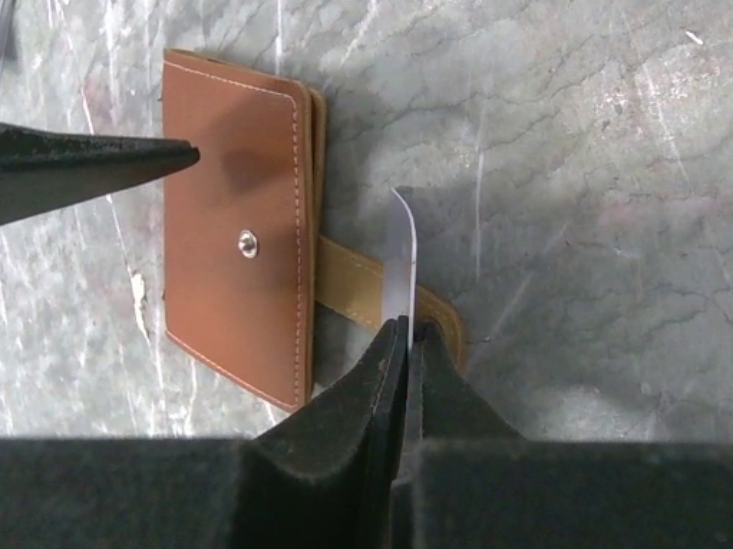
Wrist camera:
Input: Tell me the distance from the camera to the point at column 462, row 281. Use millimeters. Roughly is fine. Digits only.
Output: 158
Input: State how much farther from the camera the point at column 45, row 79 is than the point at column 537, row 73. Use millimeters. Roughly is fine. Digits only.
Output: 176
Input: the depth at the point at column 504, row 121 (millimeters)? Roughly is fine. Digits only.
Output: 139
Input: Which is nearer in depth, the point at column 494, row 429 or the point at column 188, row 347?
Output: point at column 494, row 429
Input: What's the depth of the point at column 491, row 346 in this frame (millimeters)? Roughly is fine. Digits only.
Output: 156
